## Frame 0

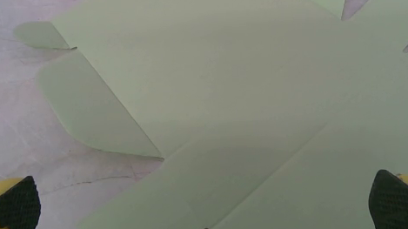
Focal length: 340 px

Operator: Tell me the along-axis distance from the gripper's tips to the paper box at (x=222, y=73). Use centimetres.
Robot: 11.0
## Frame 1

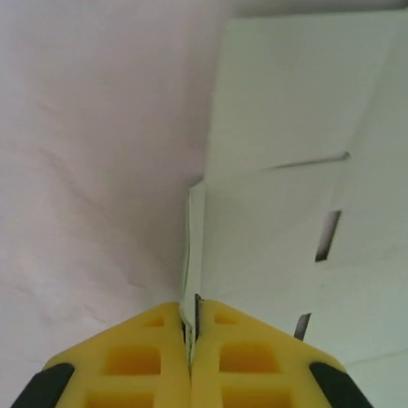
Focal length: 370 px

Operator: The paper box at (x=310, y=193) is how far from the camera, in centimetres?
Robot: 10.2
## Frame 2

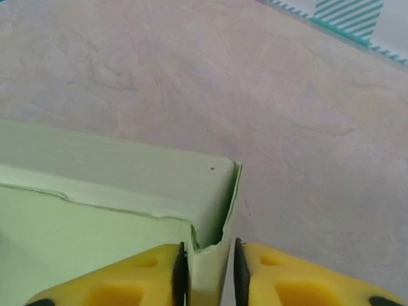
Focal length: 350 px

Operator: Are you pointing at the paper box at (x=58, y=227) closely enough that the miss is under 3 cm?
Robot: no
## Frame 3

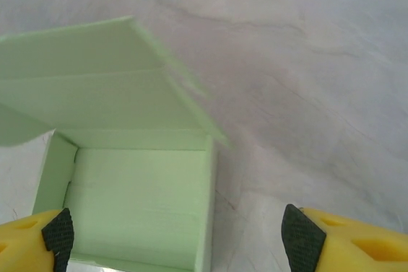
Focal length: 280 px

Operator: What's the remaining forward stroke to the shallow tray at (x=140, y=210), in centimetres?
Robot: 12.1
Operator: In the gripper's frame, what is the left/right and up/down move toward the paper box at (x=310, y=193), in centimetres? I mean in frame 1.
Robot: 3.3 to the right, then 2.5 up
